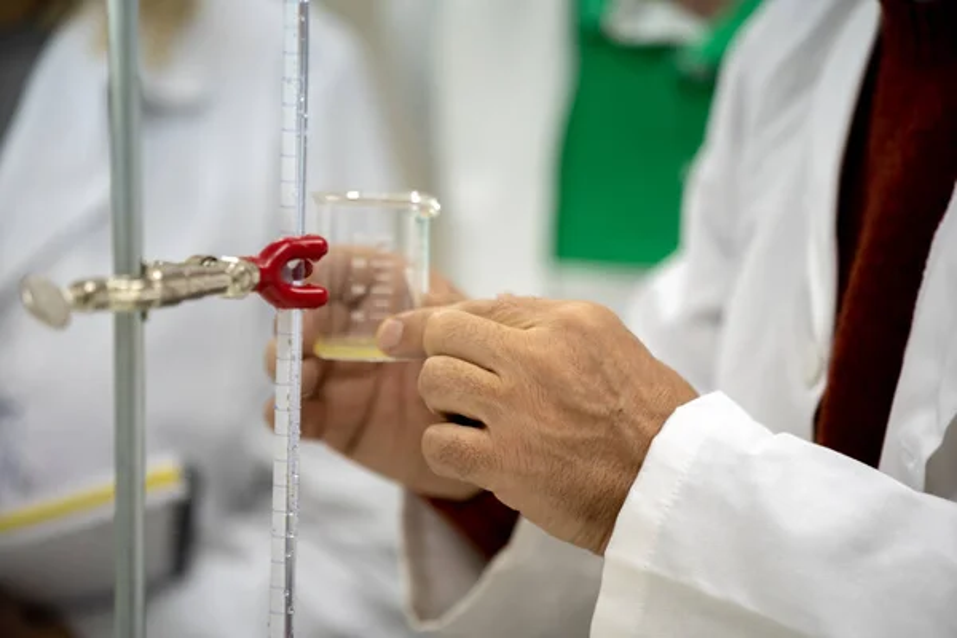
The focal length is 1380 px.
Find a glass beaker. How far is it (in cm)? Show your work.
Location: (370, 267)
Endpoints: (343, 359), (389, 195)
Apparent size = √((389 − 343)² + (359 − 195)²) = 170 px
True size ≈ 9.7 cm
Depth = focal length × true size / apparent size = 1380 × 9.7 / 170 = 78.7 cm
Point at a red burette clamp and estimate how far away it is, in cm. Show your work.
Location: (283, 268)
Endpoints: (283, 308), (299, 236)
Apparent size = √((299 − 283)² + (308 − 236)²) = 74 px
True size ≈ 3.5 cm
Depth = focal length × true size / apparent size = 1380 × 3.5 / 74 = 65.3 cm
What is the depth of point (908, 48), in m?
0.882
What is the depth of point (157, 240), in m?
1.157
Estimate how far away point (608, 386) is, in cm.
73.1
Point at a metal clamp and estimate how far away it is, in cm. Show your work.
Location: (187, 284)
Endpoints: (24, 303), (327, 249)
Apparent size = √((327 − 24)² + (303 − 249)²) = 308 px
True size ≈ 13.4 cm
Depth = focal length × true size / apparent size = 1380 × 13.4 / 308 = 60.0 cm
